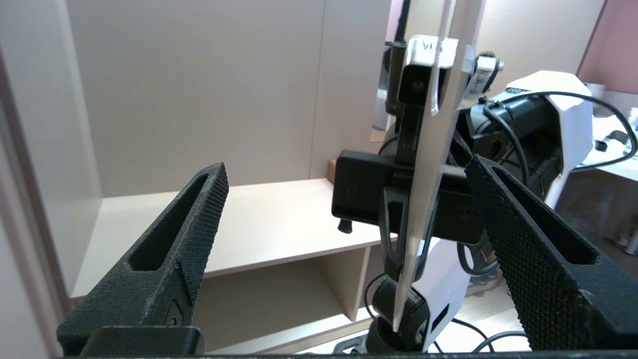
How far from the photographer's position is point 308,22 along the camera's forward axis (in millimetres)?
1016

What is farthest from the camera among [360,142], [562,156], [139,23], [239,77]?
[360,142]

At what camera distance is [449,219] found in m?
0.216

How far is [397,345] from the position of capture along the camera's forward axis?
1.342ft

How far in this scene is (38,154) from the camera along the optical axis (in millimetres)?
595

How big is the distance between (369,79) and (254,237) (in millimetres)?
702

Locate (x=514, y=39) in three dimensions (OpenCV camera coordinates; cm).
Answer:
(72.5, -53.9, 119.3)

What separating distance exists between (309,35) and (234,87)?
0.293m

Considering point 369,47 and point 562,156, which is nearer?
point 562,156

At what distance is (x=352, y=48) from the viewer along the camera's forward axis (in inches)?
43.65

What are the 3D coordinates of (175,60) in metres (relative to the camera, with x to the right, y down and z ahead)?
(-0.418, -0.355, 0.922)

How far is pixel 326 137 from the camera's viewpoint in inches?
48.22

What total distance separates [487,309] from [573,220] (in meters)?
0.990

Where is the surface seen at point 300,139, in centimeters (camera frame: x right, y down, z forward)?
(-7.2, -16.2, 118.6)

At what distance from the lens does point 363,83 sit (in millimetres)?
1183

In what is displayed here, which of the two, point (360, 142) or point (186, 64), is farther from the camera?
point (360, 142)

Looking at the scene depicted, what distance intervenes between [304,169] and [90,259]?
731 millimetres

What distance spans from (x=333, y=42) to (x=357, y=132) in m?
0.349

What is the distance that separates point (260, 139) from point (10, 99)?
0.668 metres

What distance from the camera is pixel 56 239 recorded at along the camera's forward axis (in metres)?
0.630

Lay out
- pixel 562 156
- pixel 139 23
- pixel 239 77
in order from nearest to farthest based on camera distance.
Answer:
pixel 562 156, pixel 139 23, pixel 239 77

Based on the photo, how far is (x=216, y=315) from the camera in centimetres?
106.0
